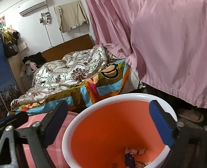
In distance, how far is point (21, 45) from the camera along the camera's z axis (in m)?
2.077

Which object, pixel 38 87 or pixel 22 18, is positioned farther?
pixel 22 18

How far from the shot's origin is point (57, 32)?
2349 mm

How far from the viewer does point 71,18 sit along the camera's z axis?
7.409 ft

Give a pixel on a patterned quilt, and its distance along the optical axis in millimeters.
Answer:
(67, 72), 939 millimeters

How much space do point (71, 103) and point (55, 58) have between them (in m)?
2.083

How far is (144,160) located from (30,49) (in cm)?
301.0

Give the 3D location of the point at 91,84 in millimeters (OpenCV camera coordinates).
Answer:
(-82, 2, 713)

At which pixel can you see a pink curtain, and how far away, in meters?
(171, 30), 0.298 meters

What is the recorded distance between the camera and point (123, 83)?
711mm

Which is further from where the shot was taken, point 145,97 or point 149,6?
point 149,6

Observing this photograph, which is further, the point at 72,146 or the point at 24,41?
the point at 24,41

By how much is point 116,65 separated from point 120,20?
64.6 centimetres

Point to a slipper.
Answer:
(191,114)

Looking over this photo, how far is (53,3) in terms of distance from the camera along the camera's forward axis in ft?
6.733

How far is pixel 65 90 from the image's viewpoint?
729mm

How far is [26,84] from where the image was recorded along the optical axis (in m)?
1.977

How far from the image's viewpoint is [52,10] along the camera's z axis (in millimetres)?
2116

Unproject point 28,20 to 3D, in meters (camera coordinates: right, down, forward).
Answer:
(-2.017, -1.589, 1.971)

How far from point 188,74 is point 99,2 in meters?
1.310
